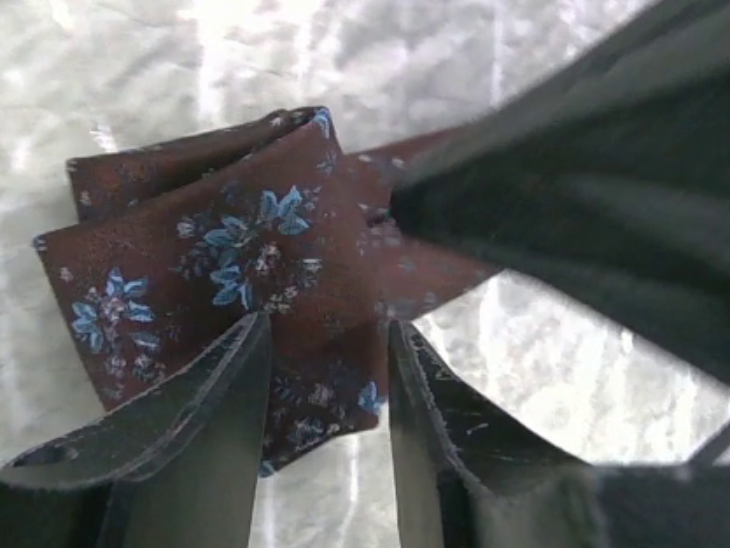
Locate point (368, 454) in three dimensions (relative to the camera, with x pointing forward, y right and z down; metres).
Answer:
(0.217, 0.001, 0.057)

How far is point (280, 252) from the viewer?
0.473 ft

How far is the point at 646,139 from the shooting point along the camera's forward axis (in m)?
0.097

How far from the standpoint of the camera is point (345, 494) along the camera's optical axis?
21.4cm

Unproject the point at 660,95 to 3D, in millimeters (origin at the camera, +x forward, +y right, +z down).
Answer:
(89, 39, -23)

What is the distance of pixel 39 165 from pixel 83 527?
0.128m

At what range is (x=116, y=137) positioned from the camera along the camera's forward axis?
0.552ft

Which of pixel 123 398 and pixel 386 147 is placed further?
pixel 386 147

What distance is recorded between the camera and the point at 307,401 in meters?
0.152

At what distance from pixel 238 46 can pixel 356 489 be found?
0.448 ft

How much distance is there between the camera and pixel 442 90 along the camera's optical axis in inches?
8.82

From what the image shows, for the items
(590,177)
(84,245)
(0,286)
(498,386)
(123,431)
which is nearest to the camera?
(123,431)

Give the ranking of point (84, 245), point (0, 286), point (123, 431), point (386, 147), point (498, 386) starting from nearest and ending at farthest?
point (123, 431), point (84, 245), point (0, 286), point (386, 147), point (498, 386)

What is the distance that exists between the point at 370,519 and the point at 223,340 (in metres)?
0.115

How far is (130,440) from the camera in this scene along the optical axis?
82 millimetres

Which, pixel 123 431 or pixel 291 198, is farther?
pixel 291 198

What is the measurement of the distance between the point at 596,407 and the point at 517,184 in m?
0.190

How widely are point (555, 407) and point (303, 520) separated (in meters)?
0.111

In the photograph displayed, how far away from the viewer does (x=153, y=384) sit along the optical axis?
0.143m

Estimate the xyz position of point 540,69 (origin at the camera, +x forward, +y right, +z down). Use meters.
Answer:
(0.249, 0.064, -0.075)

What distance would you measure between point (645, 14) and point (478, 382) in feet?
0.522

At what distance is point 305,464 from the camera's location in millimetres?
205

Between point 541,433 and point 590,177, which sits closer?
point 590,177
